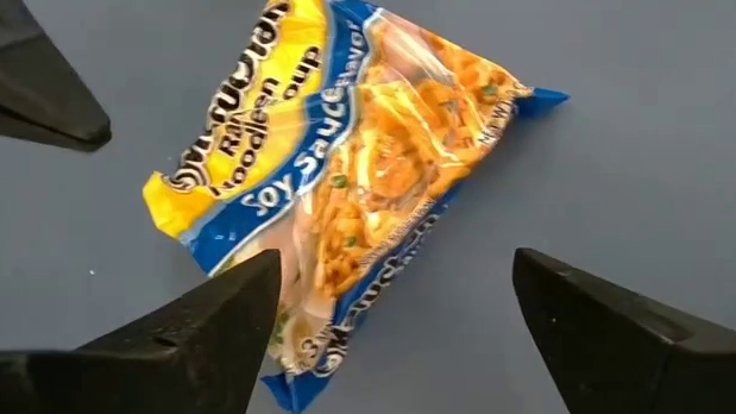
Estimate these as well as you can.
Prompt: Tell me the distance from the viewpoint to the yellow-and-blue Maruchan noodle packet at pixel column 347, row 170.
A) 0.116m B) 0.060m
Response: A)

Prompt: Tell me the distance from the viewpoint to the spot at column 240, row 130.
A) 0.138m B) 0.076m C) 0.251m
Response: A)

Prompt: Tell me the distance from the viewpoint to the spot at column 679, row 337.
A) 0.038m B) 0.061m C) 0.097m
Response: B)

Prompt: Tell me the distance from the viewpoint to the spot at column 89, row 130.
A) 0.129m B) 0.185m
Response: A)

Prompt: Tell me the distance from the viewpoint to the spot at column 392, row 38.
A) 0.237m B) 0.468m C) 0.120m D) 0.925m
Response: C)

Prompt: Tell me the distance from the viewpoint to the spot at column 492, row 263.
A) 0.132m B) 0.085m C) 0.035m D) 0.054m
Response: A)

